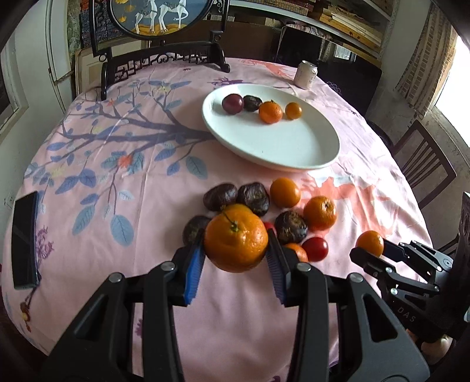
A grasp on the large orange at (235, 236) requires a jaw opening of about 3.8cm.
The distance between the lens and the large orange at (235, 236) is 9.6cm.
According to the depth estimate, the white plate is 30.5cm from the camera.
